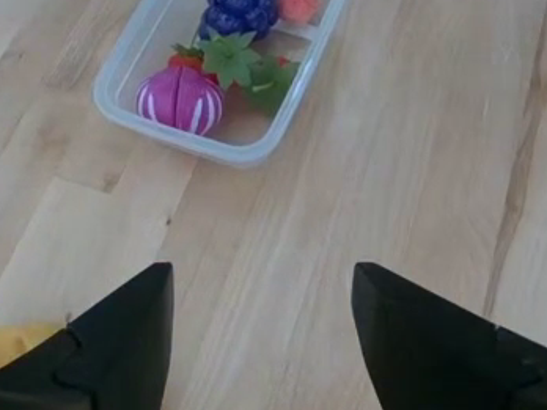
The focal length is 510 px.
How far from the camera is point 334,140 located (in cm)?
33.6

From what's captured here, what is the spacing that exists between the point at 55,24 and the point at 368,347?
389mm

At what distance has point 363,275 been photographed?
0.104 meters

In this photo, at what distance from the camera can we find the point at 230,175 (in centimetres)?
33.1

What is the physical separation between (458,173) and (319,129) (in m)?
0.089

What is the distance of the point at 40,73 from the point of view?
1.225ft

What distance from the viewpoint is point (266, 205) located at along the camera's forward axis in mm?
321

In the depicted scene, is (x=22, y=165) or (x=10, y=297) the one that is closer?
(x=10, y=297)

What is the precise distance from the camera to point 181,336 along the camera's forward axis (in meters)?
0.293

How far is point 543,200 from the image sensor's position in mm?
312

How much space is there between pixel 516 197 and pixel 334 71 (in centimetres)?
14.0

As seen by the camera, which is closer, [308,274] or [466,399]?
[466,399]

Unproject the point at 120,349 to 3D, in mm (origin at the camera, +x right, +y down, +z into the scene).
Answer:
(-21, 20, 67)

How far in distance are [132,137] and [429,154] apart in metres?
0.196

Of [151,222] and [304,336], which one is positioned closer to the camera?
[304,336]

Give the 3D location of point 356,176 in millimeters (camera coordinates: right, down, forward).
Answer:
(50, -18, 325)

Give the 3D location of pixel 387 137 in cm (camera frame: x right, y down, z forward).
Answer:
(7.2, -4.3, 33.4)

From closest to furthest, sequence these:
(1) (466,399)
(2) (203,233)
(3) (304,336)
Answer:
(1) (466,399) → (3) (304,336) → (2) (203,233)

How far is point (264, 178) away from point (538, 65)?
19.3 centimetres

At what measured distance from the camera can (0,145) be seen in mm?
351

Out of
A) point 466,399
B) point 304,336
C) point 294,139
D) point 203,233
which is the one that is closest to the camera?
point 466,399

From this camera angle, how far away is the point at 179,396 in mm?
281
